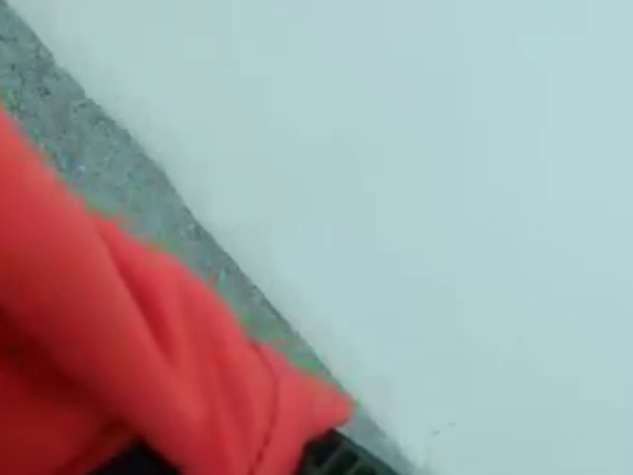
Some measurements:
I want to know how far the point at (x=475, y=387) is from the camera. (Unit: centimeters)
I'd say 42.5 centimeters.

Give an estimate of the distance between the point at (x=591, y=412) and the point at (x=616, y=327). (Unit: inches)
2.3 inches

